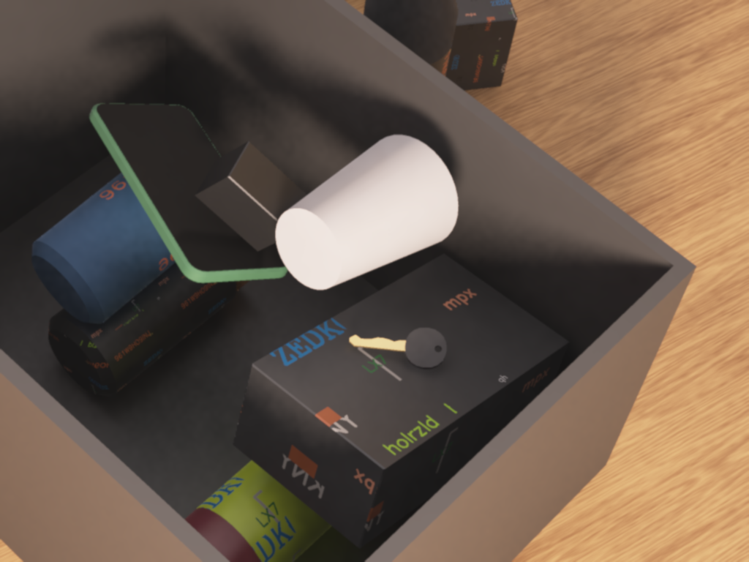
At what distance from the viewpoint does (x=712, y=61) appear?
1272mm

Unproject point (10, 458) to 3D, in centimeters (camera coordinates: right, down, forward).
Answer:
(-18.9, 9.2, 88.1)

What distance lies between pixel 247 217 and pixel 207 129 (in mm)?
243

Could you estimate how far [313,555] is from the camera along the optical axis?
1007 millimetres

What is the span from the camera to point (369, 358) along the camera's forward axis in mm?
931

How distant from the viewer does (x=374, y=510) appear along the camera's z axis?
0.889m

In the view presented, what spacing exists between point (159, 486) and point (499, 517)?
23.0 cm

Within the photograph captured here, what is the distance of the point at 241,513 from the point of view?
95.2 centimetres

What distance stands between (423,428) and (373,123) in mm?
205

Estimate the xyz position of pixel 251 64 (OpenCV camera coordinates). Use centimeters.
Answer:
(-7.7, -13.6, 106.3)

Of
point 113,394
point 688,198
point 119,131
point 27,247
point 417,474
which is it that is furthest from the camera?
point 688,198

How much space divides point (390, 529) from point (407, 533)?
0.243 meters

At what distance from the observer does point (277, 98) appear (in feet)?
3.494

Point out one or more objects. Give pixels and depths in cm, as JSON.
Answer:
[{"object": "cup", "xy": [369, 214], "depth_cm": 89.4}, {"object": "key", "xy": [412, 347], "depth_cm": 93.4}]

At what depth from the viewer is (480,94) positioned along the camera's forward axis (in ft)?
4.036

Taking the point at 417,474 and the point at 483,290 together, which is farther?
the point at 483,290

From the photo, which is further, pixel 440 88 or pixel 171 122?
pixel 171 122

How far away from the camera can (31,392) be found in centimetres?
80.3
